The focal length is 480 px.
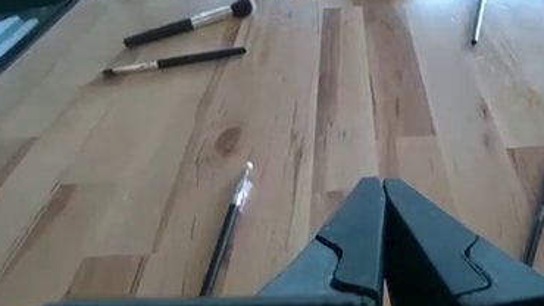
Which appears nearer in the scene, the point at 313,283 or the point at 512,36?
the point at 313,283

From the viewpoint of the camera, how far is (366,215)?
82mm

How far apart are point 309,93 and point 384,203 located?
31.5 cm

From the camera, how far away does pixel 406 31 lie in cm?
45.2

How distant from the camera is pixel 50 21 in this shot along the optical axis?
1.928 feet

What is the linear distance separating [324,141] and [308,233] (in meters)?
0.084

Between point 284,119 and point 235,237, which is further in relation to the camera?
point 284,119

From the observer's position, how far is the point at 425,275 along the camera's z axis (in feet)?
0.230

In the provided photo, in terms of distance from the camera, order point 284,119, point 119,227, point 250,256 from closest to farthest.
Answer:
point 250,256 < point 119,227 < point 284,119

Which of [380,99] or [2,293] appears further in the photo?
[380,99]

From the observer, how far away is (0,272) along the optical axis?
1.012 feet

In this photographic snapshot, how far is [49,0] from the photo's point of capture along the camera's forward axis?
26.43 inches

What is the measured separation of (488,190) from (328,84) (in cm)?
16.7

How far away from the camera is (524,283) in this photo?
5.9cm

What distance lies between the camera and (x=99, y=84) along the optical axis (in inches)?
18.15

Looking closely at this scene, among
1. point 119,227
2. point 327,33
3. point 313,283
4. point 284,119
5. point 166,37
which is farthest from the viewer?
point 166,37

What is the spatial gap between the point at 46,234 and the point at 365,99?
0.784 ft

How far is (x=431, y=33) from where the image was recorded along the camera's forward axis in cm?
44.2

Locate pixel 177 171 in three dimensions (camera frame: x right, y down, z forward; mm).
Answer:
(-64, 12, 350)

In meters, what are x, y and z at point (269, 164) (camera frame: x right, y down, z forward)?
(0.000, 0.007, 0.340)

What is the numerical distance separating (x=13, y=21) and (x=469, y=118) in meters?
0.554

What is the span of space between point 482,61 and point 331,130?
6.20 inches

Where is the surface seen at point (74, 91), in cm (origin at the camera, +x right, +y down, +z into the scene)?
(-17.6, -5.6, 45.8)
